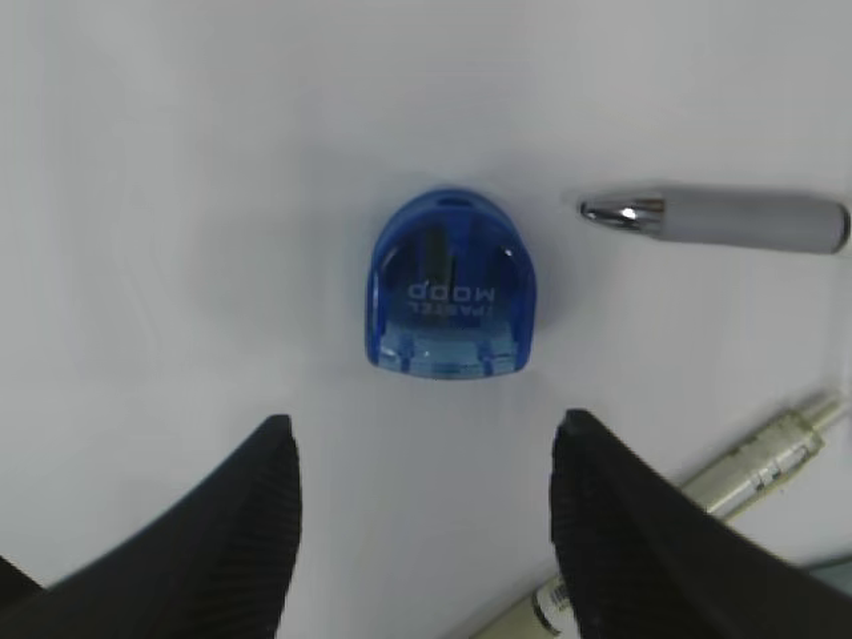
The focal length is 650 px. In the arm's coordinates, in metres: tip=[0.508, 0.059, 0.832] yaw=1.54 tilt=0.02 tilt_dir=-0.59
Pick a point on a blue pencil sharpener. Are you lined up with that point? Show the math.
Blue pencil sharpener: at (453, 294)
Spot straight below the gripper: (422, 370)
Error right in the image: about 0.006 m
Error up in the image: about 0.017 m
Image right, in the arm's axes = (cos(yaw), sin(yaw)) = (cos(1.54), sin(1.54)) = (0.031, 1.000)
Image up, in the arm's axes = (-sin(yaw), cos(yaw)) = (-1.000, 0.031)
Move = error right * image right + error up * image up = 0.006 * (0.031, 1.000) + 0.017 * (-1.000, 0.031) = (-0.017, 0.007) m
Goal = tip + move = (0.508, 0.059) + (-0.017, 0.007) = (0.491, 0.066) m
Length of the move = sqrt((-0.017)^2 + 0.007^2) = 0.018 m
Lined up (within 0.02 m)? 0.018 < 0.02, so yes
